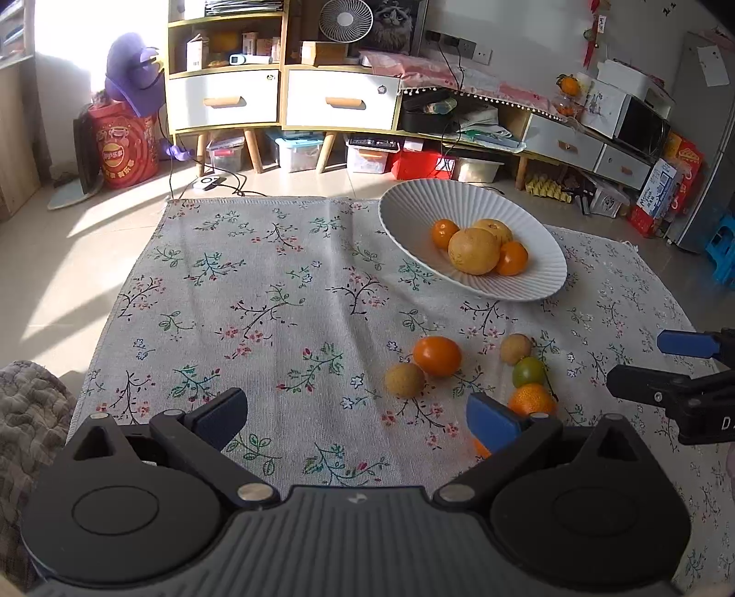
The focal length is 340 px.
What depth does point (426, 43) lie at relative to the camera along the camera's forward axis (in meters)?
1.003

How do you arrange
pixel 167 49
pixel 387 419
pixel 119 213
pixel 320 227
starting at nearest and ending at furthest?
pixel 387 419
pixel 320 227
pixel 167 49
pixel 119 213

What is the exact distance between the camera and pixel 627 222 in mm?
1417

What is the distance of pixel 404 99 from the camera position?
0.970 meters

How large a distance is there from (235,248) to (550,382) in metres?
0.308

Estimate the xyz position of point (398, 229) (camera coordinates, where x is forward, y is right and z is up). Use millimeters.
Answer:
(323, 41, 82)

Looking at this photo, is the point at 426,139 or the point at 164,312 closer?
the point at 164,312

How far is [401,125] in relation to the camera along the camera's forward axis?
41.20 inches

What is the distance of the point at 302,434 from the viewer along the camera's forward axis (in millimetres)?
200

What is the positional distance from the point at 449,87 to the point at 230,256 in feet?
3.438

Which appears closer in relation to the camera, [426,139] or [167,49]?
[167,49]

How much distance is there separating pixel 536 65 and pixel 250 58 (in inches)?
47.47

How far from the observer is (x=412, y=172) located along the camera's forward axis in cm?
119.1

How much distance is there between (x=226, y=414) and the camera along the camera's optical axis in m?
0.119

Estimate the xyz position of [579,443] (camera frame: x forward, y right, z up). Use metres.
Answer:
(0.076, 0.062, -0.036)

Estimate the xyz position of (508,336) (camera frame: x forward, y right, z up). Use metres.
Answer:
(0.262, 0.124, -0.018)

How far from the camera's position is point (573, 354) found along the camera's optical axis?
26.9 cm

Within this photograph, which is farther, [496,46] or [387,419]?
[496,46]

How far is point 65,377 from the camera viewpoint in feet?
1.645

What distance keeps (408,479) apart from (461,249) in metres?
0.205

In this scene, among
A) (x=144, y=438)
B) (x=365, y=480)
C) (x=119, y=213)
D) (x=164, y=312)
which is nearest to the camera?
(x=144, y=438)

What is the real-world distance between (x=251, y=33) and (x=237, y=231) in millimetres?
1010

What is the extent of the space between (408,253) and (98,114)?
48.59 inches
